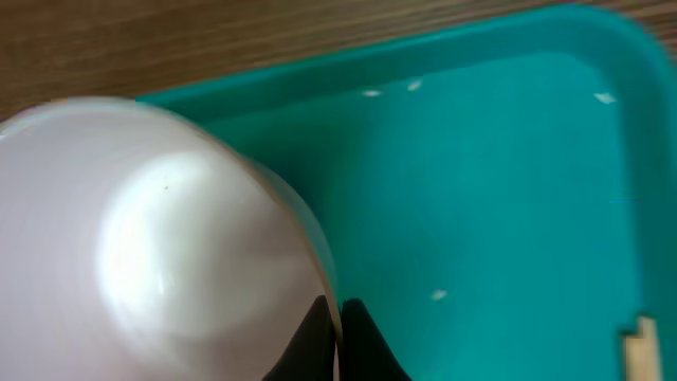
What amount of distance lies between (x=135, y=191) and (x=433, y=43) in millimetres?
137

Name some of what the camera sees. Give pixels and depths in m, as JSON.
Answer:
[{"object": "upturned pale bowl", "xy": [159, 243], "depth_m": 0.140}]

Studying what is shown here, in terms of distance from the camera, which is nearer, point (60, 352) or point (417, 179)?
point (60, 352)

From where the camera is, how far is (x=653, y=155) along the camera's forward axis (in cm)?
14.5

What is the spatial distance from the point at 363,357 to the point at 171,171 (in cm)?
11.0

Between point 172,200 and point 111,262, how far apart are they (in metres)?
0.03

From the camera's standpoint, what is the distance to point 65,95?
171 mm

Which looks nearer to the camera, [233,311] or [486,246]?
[233,311]

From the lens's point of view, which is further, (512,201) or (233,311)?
(512,201)

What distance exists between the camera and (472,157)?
0.16 metres

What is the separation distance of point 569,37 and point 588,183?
0.215 ft

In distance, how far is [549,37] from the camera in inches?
5.77

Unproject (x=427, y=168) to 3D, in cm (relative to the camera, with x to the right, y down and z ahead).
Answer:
(4.1, -1.1, 16.0)

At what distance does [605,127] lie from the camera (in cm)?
15.4

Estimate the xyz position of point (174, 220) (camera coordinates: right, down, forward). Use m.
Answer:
(-0.068, 0.012, 0.140)

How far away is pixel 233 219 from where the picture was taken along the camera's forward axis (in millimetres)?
140

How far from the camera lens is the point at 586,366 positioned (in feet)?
0.54

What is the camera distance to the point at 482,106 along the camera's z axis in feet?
0.51
